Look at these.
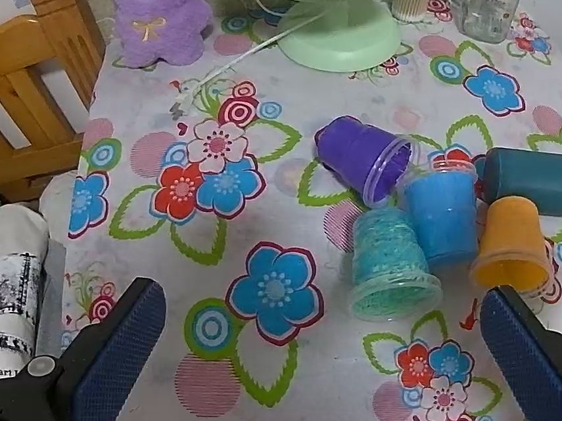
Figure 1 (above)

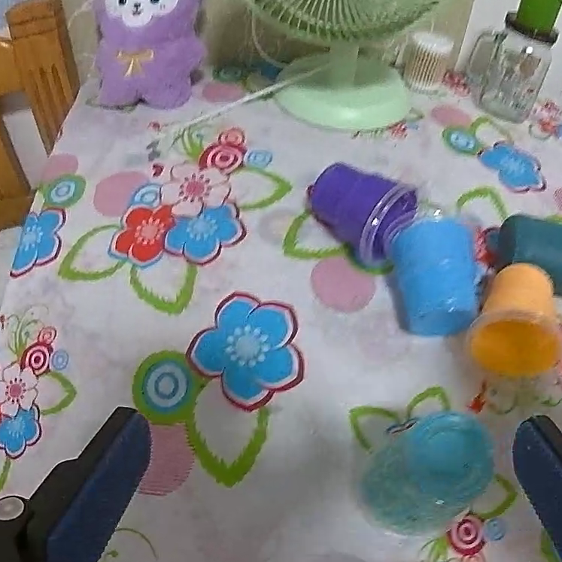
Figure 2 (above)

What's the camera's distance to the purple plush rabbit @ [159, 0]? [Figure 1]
17.6 in from the camera.

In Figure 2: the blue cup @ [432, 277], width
Around 2.5 in, I'd say.

